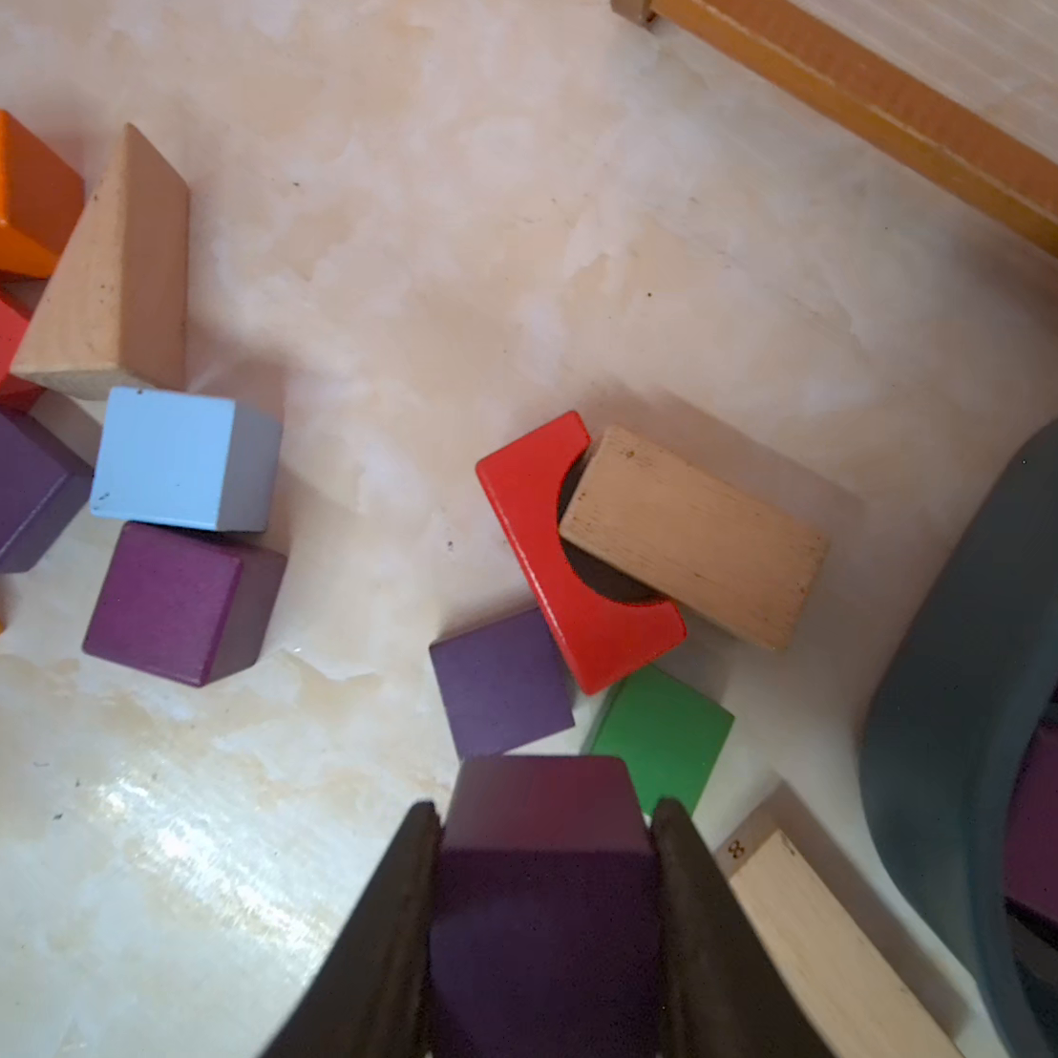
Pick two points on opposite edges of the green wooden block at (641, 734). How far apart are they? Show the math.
Physical size ≈ 3.1 cm
Opposite edges: (602, 714), (712, 771)
Size in pixels = √((712 − 602)² + (771 − 714)²) = 124 px
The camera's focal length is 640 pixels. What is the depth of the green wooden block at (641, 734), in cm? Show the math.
Depth = focal length × physical size / size in pixels = 640 × 3.1 / 124 = 16.0 cm
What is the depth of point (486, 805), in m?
0.092
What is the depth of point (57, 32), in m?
0.193
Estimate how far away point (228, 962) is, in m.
0.165
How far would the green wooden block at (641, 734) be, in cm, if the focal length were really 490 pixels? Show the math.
Depth = focal length × physical size / size in pixels = 490 × 3.1 / 124 = 12.2 cm
